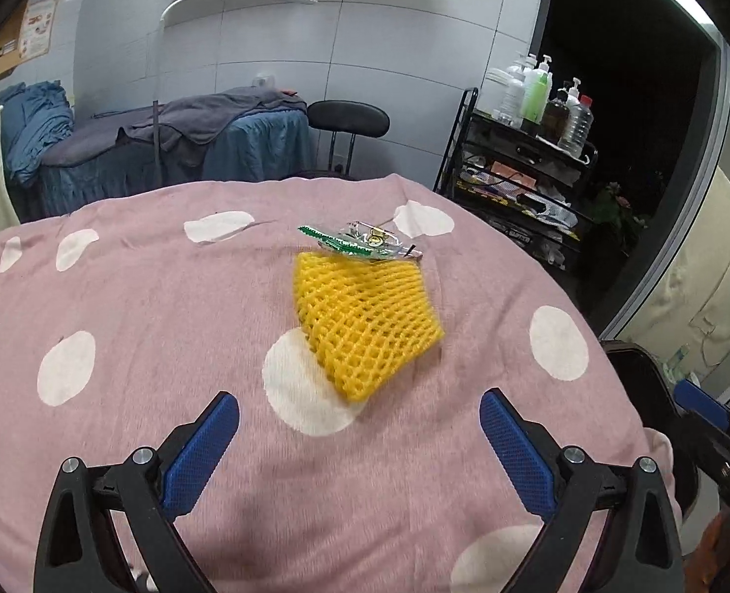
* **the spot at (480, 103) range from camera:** 72.1 cm
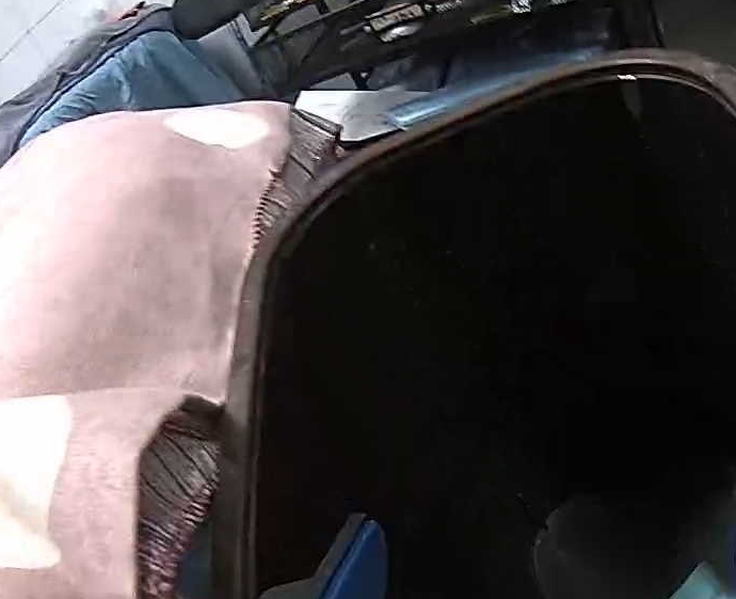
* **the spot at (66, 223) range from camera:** 28.5 cm
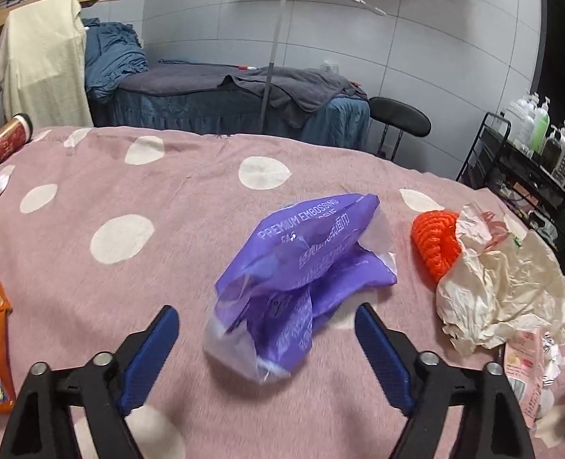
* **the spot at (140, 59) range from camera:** 118.9 cm
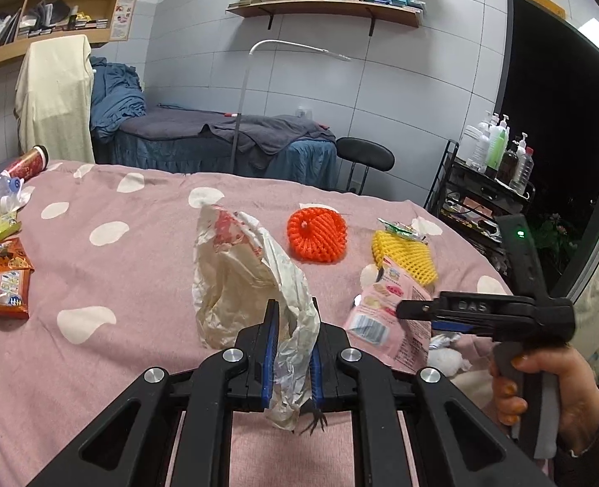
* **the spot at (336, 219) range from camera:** 33.7 cm
